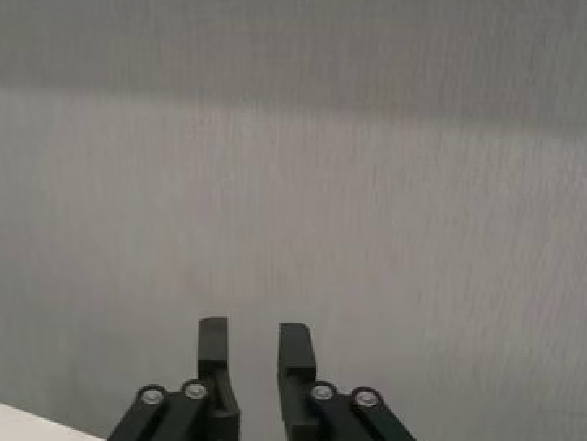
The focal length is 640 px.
How far is the point at column 425, row 338 from where the picture was taken? Reply in plain English.
The depth of the point at column 425, row 338 is 53.3 centimetres.
From the camera, how far is the point at column 109, row 39? Reply in plain English.
The camera's distance to the point at column 109, row 39 comes out to 49.4 centimetres.
Calculate the distance from the point at column 574, row 81 to the point at column 185, row 153. Reply in plain English.
The distance separating the point at column 574, row 81 and the point at column 185, row 153 is roughly 28.6 centimetres.
Find the distance between the point at column 535, row 227 and the camera. Reply in plain English.
Relative to the camera, the point at column 535, row 227 sits at a depth of 46.1 centimetres.
